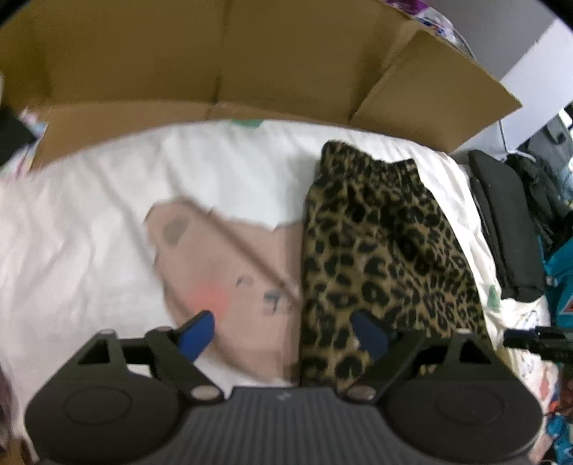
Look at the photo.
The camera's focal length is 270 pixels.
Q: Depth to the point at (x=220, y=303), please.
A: 21.5 centimeters
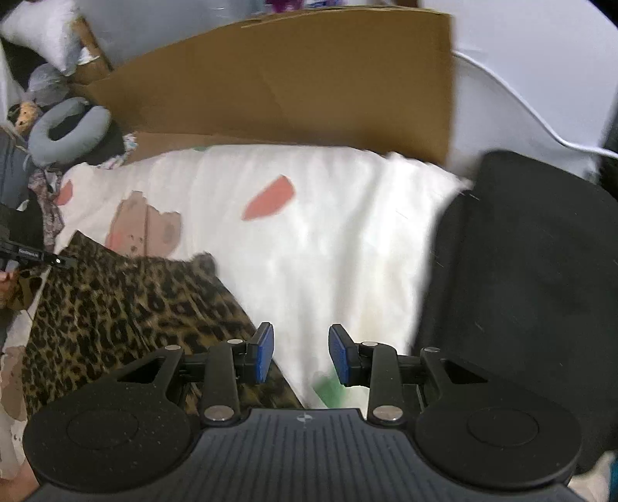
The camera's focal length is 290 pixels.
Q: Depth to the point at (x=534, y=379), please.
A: 16.0 centimeters
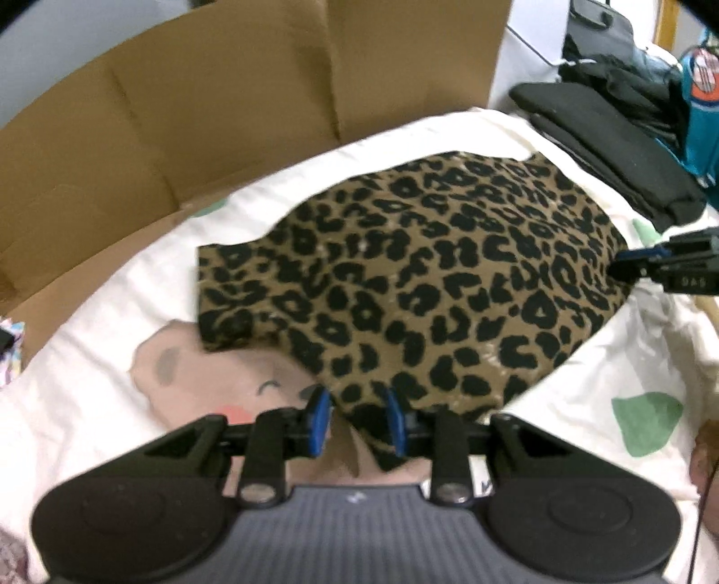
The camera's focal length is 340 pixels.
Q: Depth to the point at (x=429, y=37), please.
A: 26.0 centimeters
